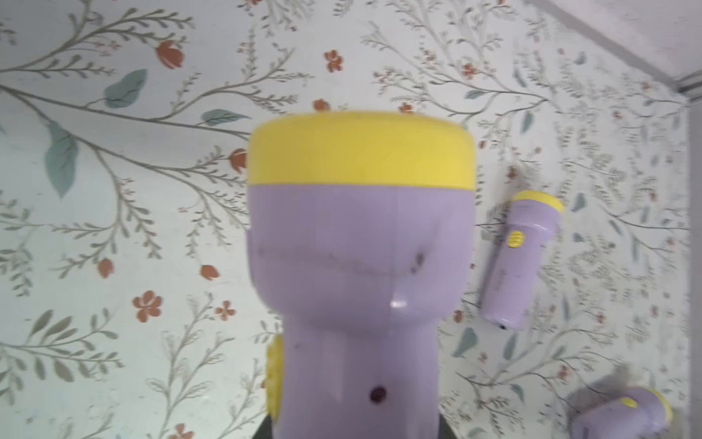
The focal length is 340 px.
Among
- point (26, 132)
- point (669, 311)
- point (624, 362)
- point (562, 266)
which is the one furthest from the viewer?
point (669, 311)

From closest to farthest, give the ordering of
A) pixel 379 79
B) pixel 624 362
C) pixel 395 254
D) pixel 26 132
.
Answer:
pixel 395 254 < pixel 26 132 < pixel 379 79 < pixel 624 362

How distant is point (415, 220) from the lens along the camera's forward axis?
58mm

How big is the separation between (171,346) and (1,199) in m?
0.11

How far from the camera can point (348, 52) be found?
0.27 metres

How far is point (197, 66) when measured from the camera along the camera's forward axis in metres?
0.23

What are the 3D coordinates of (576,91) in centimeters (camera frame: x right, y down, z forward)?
(25.1, -13.3, 38.1)

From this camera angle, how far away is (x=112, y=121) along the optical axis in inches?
8.10

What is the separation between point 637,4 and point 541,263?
337 millimetres

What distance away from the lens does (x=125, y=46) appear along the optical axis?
21.2 cm

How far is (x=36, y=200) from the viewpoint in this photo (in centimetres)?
18.9

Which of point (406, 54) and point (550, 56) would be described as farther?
point (550, 56)

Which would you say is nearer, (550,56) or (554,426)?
(554,426)

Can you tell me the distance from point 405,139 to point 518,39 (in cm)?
36.7

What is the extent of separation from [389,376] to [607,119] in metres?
0.47

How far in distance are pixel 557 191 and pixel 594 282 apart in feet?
0.35

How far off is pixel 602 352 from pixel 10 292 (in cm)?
50.6

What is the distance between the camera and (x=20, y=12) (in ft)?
0.64

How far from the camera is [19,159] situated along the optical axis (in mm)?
187

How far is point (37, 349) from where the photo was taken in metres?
0.18

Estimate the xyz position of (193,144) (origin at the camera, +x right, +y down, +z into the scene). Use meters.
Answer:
(-0.099, -0.044, 0.222)

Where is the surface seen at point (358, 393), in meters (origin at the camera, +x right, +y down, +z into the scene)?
(0.001, 0.030, 0.060)

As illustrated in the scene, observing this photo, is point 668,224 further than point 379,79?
Yes
